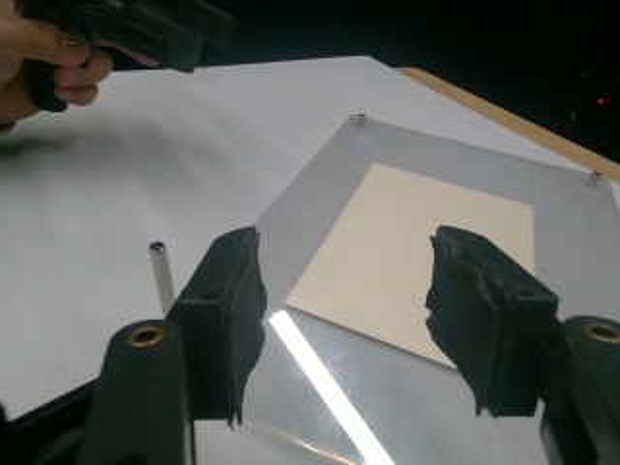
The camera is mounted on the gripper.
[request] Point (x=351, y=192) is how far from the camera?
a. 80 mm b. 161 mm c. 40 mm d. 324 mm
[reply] d
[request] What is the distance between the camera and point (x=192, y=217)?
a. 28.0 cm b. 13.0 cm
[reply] a
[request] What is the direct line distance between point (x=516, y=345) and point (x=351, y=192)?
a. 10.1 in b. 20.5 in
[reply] a
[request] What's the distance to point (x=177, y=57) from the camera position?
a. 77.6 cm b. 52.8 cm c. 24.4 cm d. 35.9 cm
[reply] c
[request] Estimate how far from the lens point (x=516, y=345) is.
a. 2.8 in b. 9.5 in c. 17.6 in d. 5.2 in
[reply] a
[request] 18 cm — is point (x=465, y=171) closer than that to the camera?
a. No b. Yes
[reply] a
